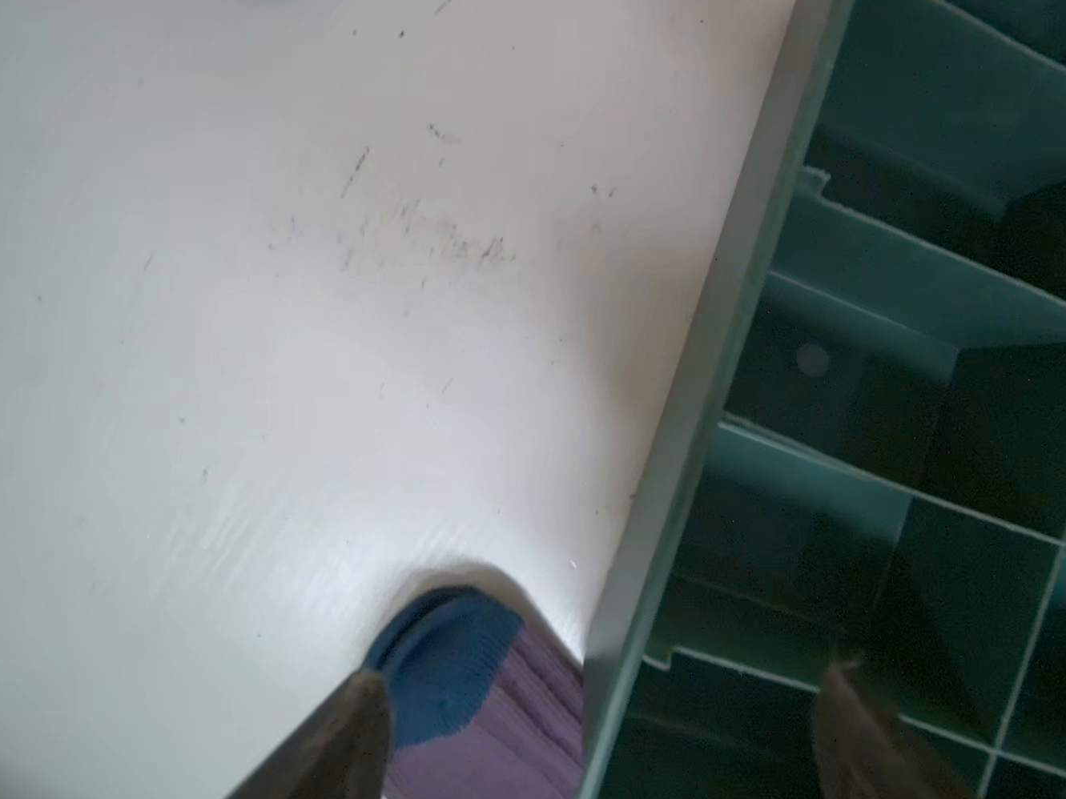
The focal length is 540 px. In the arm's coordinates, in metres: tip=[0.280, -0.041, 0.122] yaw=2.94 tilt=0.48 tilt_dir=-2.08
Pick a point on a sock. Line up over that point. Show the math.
Sock: at (485, 688)
Spot straight below the gripper: (554, 534)
Gap right in the picture ≈ -0.026 m
Gap up in the picture ≈ -0.045 m
Picture right, in the arm's axes = (cos(yaw), sin(yaw)) = (cos(2.94), sin(2.94)) = (-0.980, 0.200)
Picture up, in the arm's axes = (-sin(yaw), cos(yaw)) = (-0.200, -0.980)
Move = gap right × picture right + gap up × picture up = -0.026 × (-0.980, 0.200) + (-0.045) × (-0.200, -0.980) = (0.034, 0.039) m
Target = tip + move = (0.280, -0.041) + (0.034, 0.039) = (0.314, -0.002) m
Distance to move = √(0.034² + 0.039²) = 0.052 m
Lined up before moving (within 0.02 m)? 0.052 ≥ 0.02, so no
